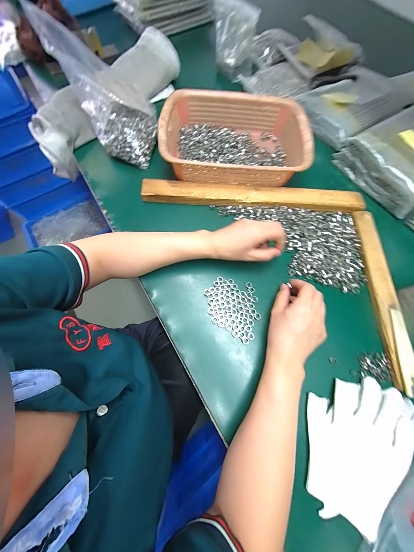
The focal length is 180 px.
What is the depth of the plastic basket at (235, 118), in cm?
39.1
